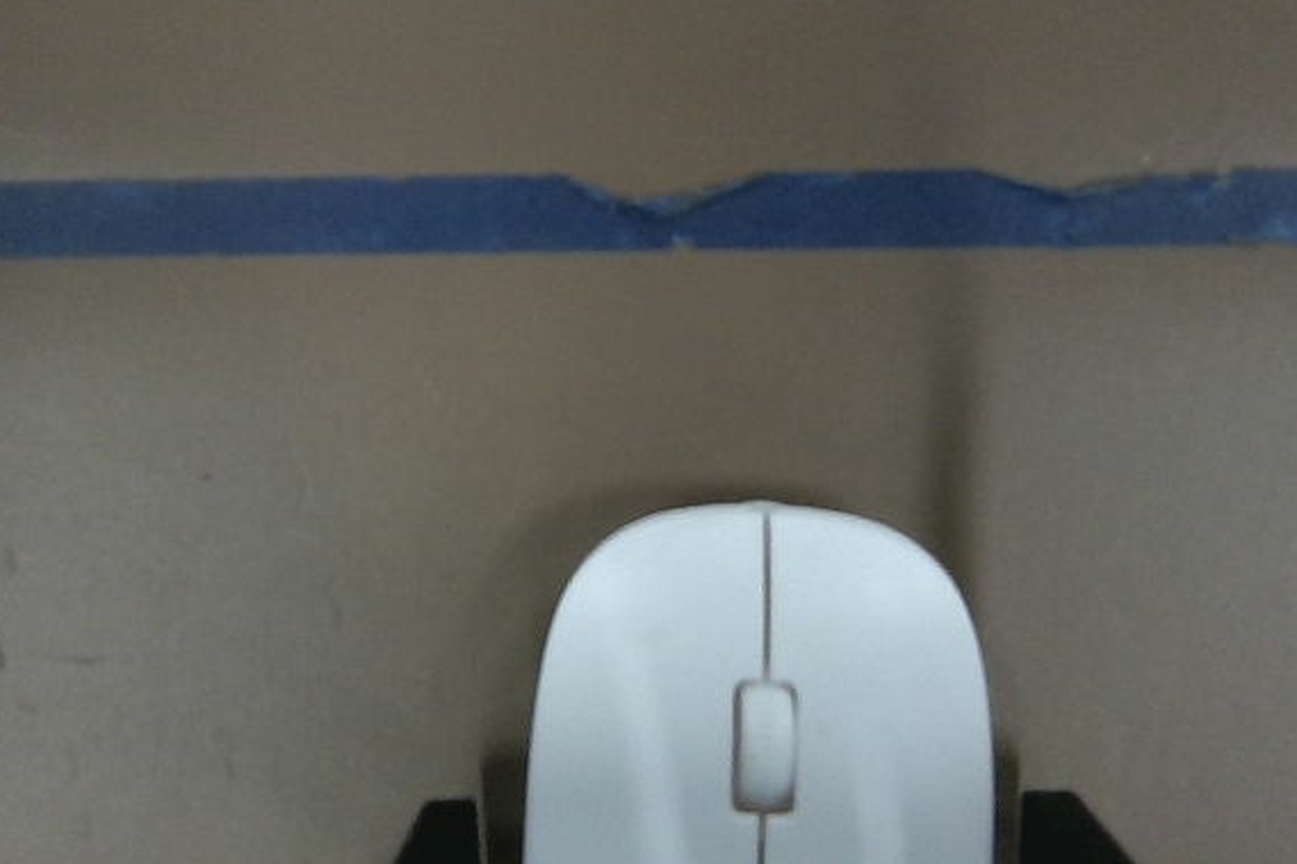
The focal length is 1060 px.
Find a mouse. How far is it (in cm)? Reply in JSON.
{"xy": [760, 803], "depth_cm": 12.7}
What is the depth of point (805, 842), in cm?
12.7
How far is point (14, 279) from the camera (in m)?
0.142
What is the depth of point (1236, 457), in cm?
14.2
